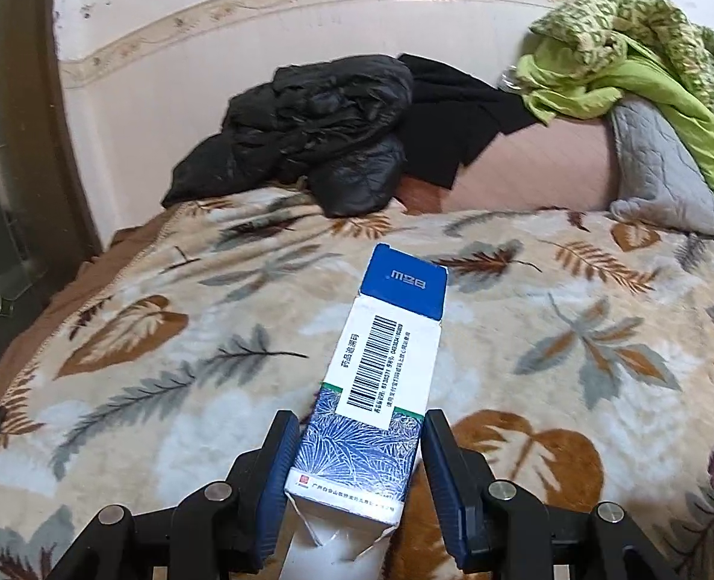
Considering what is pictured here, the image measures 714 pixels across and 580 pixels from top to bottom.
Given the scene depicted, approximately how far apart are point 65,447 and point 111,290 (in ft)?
0.975

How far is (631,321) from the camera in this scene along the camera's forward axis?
0.299m

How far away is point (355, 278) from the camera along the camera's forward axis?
1.341ft

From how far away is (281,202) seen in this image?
0.634m

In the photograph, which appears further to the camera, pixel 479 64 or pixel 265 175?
pixel 479 64

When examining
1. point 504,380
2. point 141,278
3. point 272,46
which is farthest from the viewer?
point 272,46

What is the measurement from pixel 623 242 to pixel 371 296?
53.5cm

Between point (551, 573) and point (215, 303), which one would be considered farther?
point (215, 303)

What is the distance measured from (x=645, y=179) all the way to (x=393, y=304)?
0.683 m

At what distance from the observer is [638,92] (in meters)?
0.541

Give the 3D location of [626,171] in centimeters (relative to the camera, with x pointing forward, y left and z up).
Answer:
(57.2, -53.4, 25.2)

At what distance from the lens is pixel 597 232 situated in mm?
508

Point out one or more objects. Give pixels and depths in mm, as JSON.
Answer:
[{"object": "grey pillow", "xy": [656, 171], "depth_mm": 496}, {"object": "black jacket", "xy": [313, 122], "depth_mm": 625}]

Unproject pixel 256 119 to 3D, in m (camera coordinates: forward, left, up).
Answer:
(0.660, 0.196, 0.340)

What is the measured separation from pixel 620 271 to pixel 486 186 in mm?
324

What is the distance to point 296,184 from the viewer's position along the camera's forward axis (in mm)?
656

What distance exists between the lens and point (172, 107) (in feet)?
2.786

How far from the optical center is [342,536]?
0.098 meters
